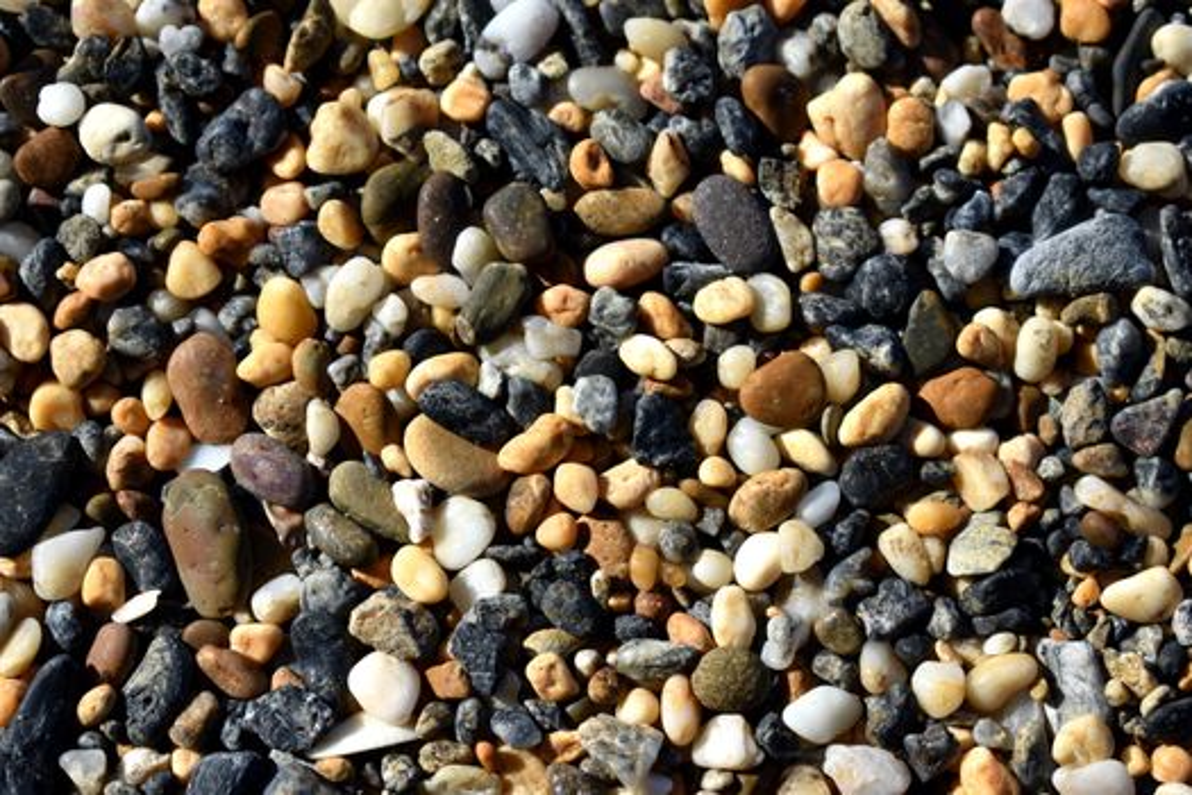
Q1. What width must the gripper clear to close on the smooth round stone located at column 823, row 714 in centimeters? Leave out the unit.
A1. 1

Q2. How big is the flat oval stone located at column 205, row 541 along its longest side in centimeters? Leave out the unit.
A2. 3

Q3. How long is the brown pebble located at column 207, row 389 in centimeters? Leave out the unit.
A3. 2

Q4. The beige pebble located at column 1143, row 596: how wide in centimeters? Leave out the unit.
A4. 1

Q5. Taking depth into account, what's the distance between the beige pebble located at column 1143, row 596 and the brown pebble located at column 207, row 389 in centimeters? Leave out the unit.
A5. 18

